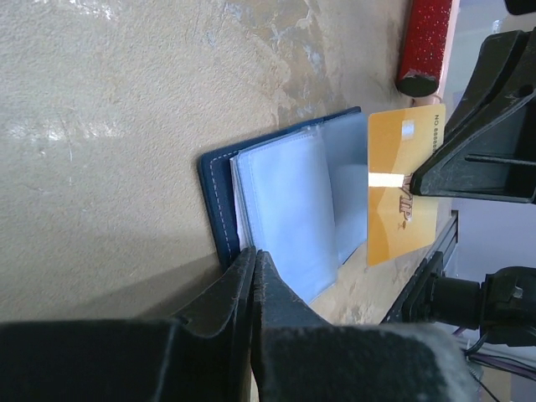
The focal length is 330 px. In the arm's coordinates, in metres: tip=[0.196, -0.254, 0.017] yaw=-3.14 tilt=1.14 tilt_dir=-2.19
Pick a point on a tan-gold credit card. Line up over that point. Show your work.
Tan-gold credit card: at (404, 136)
Where the gripper would land: (239, 255)
Gap right in the image ≈ 0.063 m
Gap up in the image ≈ 0.060 m
Image right, in the arm's axes = (cos(yaw), sin(yaw)) = (cos(-3.14), sin(-3.14)) = (-1.000, -0.002)
Image up, in the arm's axes = (-sin(yaw), cos(yaw)) = (0.002, -1.000)
Move = gap right × image right + gap up × image up = 0.063 × (-1.000, -0.002) + 0.060 × (0.002, -1.000) = (-0.063, -0.060) m
Goal = tip + move = (0.196, -0.254) + (-0.063, -0.060) = (0.133, -0.314) m
Length of the move = √((-0.063)² + (-0.060)²) = 0.087 m
Lined up before the move (within 0.02 m)? 0.087 ≥ 0.02, so no
